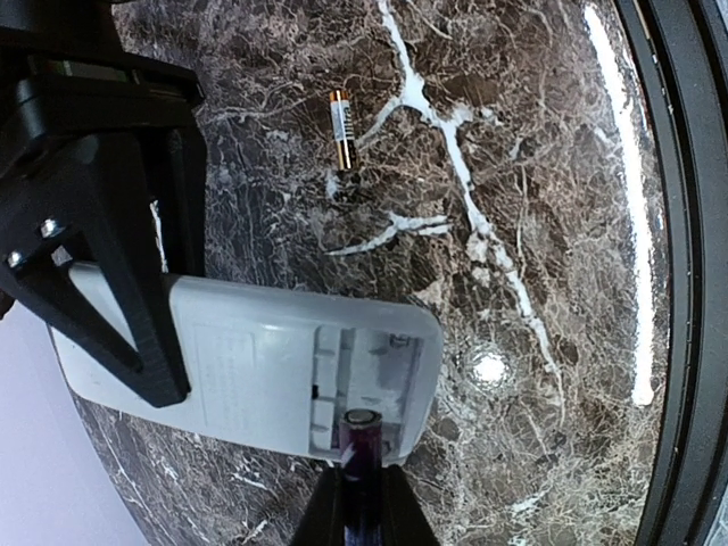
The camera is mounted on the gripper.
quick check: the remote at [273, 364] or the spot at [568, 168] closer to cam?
The remote at [273, 364]
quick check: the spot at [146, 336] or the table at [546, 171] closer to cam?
The spot at [146, 336]
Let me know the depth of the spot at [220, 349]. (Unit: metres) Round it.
0.10m
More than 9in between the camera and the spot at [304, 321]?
No
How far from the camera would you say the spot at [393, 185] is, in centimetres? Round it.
20cm
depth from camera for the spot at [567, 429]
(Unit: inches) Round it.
7in
